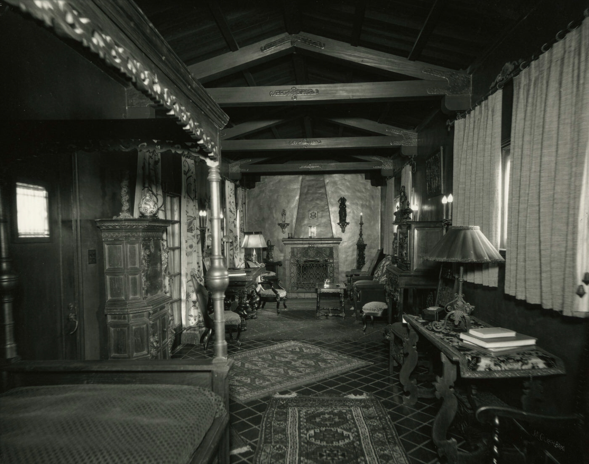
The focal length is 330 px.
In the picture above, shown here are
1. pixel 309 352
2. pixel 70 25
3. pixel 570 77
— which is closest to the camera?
pixel 70 25

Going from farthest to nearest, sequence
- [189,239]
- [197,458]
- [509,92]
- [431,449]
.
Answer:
[189,239], [509,92], [431,449], [197,458]

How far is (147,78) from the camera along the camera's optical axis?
1463 mm

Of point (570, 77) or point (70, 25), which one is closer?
point (70, 25)

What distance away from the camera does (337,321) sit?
6.42 metres

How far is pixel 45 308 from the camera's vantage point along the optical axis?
290 centimetres

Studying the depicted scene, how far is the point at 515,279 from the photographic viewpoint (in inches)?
106

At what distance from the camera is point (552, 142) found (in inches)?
89.1

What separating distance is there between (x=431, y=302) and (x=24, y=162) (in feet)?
15.6

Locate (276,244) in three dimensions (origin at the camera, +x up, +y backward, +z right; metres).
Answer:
(-0.39, -10.23, -0.56)

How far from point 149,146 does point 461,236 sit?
260cm

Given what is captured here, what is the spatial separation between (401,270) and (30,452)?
458cm

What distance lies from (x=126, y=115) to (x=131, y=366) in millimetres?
3307

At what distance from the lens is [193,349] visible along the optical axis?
499cm

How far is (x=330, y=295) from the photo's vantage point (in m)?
7.28

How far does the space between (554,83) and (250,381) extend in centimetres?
385

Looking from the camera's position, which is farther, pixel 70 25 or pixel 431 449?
pixel 431 449

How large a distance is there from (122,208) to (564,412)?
14.8 ft

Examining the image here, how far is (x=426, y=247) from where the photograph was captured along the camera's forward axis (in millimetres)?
4711

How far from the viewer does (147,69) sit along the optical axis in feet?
4.82

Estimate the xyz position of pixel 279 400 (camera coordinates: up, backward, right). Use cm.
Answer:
(-167, -327, -14)

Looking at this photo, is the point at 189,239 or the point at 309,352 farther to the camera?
the point at 189,239

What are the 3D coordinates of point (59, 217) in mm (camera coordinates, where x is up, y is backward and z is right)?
(139, -3070, -2192)
